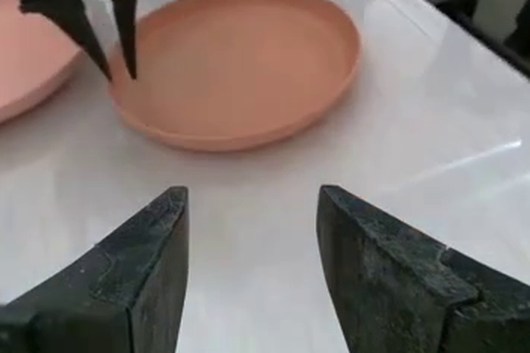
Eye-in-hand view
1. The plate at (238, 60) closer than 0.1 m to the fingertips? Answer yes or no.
No
